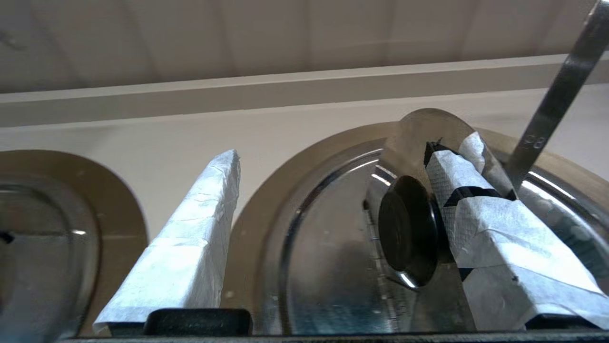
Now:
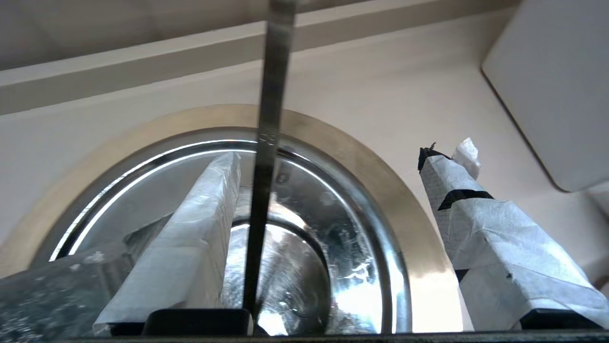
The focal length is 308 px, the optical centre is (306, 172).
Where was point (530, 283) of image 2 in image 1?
on the gripper
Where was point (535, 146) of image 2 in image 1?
out of view
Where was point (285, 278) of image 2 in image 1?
hidden
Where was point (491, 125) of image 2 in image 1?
out of view
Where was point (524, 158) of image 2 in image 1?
out of view
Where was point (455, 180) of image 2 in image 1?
on the gripper
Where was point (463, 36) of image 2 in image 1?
out of view
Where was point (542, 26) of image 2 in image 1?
out of view
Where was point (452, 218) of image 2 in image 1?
on the gripper
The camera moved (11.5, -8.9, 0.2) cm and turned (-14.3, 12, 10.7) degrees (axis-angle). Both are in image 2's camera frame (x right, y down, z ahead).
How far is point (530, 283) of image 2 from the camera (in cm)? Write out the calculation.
In image 1: it moves with the camera, so can't triangulate
Depth by eye ≈ 6.7 cm
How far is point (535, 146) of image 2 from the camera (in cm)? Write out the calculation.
In image 1: out of view, so can't triangulate
Depth by eye ≈ 26.0 cm
